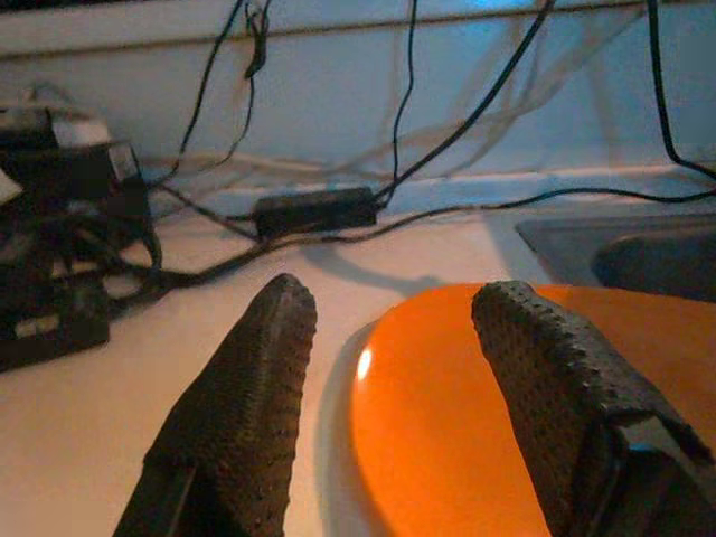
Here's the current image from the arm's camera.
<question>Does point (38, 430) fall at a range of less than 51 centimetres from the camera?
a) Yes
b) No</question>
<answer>a) Yes</answer>
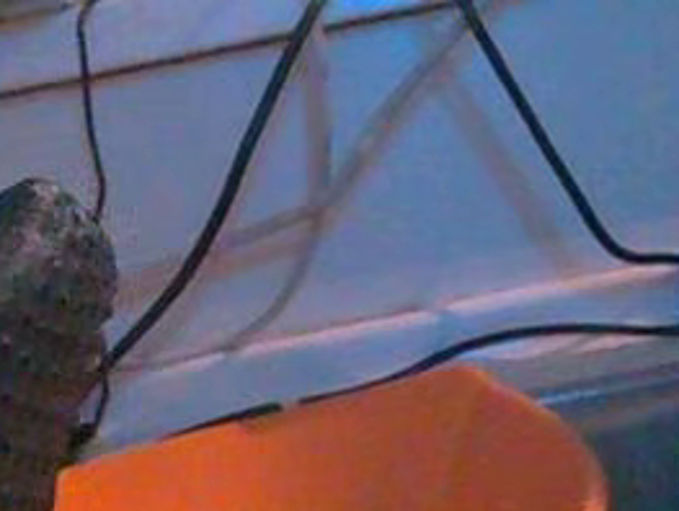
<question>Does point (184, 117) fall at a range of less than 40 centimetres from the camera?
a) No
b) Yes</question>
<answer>a) No</answer>
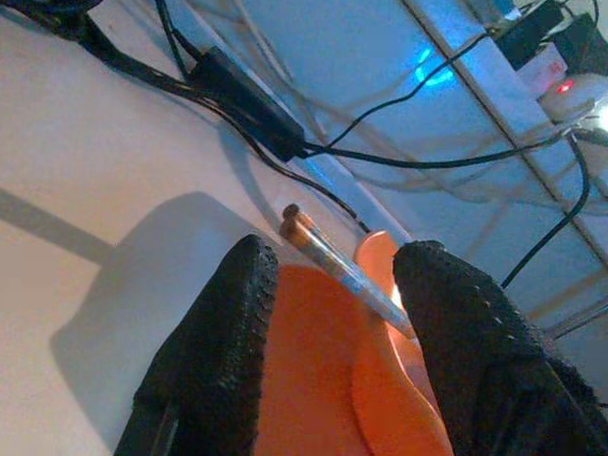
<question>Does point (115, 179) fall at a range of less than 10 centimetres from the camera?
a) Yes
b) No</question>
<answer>b) No</answer>
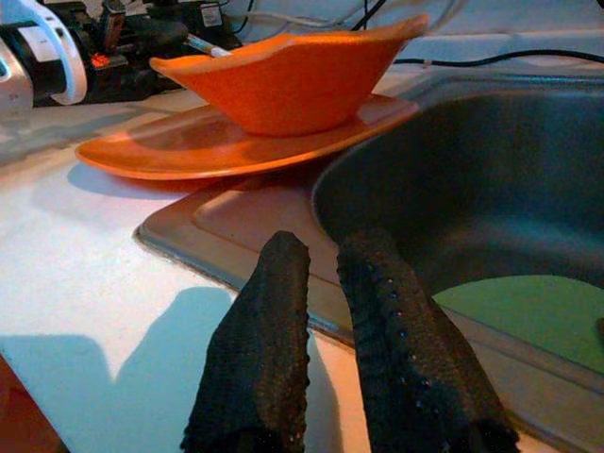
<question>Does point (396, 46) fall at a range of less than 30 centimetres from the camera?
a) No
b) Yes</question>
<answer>b) Yes</answer>
